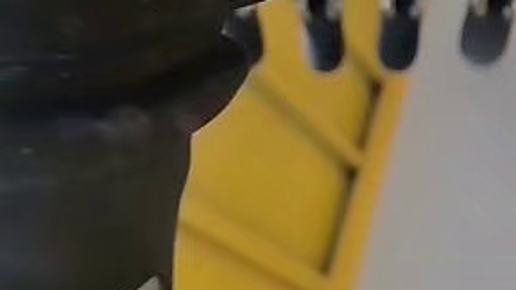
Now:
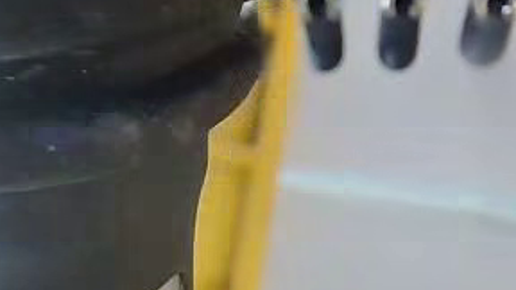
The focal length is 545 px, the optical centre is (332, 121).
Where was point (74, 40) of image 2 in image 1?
on the gripper
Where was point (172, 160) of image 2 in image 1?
on the gripper
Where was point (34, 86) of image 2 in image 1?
on the gripper
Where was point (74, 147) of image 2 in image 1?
on the gripper
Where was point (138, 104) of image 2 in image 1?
on the gripper
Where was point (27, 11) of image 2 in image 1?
on the gripper
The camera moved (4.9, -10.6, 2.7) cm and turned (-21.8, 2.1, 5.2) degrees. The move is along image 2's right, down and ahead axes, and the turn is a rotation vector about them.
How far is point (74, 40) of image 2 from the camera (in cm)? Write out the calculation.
In image 1: it moves with the camera, so can't triangulate
Depth: about 5.5 cm
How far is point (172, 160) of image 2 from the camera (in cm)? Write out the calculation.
In image 1: it moves with the camera, so can't triangulate
Depth: about 6.6 cm
